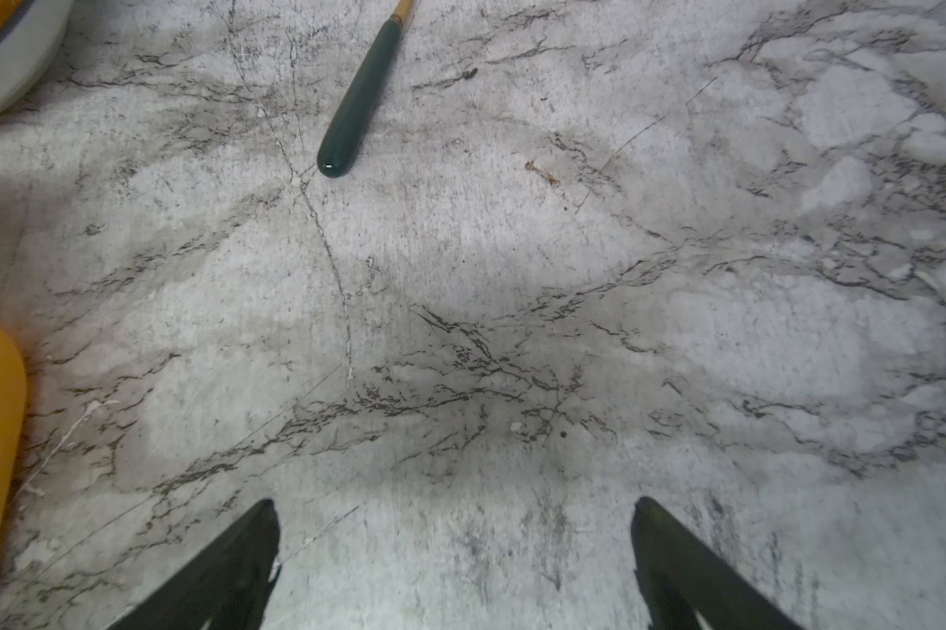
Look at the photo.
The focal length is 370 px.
**Question:** How far to the left or right of where the gripper is pointing is the dark green handle at (340, 143)?
**Answer:** 5.6 cm left

**Question:** What is the forward (approach-axis) distance from the jaw tips to the dark green handle at (340, 143)?
**Answer:** 12.5 cm

